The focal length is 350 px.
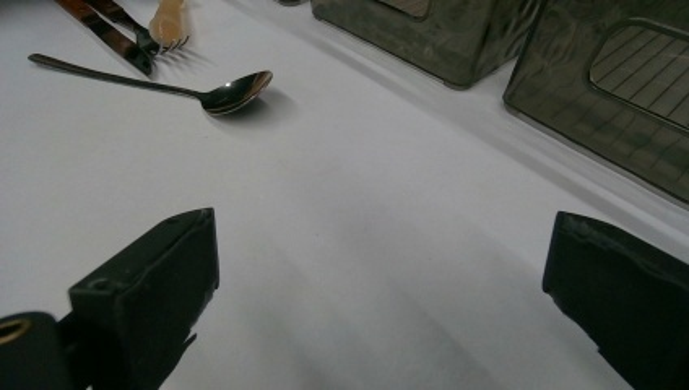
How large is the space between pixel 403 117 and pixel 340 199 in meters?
0.069

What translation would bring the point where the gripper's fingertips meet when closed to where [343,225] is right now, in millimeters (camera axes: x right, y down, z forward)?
(-9, 7, 41)

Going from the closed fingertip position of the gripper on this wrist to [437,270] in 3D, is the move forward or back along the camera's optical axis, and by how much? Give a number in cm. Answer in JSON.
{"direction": "forward", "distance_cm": 2.7}

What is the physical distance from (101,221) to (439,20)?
20.1 cm

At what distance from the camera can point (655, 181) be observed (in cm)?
16.2

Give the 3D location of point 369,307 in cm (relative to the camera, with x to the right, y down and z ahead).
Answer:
(0.9, 4.2, 13.0)

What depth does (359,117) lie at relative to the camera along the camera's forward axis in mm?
201

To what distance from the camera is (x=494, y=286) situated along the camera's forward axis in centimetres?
13.5

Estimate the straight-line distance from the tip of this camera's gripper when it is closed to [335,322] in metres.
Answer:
0.043

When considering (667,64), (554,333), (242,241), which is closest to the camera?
(554,333)

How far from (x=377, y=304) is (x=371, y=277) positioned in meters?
0.011

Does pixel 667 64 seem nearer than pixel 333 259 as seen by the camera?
No

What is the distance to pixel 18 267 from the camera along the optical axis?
0.466 ft

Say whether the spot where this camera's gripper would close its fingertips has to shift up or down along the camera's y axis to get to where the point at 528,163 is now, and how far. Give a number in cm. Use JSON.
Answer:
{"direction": "up", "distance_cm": 2.2}

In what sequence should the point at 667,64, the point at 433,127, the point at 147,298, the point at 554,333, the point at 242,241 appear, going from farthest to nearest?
the point at 667,64 > the point at 433,127 > the point at 242,241 > the point at 554,333 > the point at 147,298

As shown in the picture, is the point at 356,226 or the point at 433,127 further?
the point at 433,127

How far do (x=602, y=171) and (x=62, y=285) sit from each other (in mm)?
244

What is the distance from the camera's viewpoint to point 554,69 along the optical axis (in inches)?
6.74

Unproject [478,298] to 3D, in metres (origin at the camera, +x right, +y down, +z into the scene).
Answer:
(0.050, 0.039, 0.132)

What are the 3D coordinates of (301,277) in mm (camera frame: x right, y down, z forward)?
(-17, 32, 138)

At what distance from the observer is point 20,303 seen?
132 mm

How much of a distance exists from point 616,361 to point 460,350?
2.17 inches

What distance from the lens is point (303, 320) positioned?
0.416ft

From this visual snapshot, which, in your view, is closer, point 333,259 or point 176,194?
point 333,259

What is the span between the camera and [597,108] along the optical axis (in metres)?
0.165

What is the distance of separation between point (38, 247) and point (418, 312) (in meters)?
0.158

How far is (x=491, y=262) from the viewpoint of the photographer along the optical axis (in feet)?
0.464
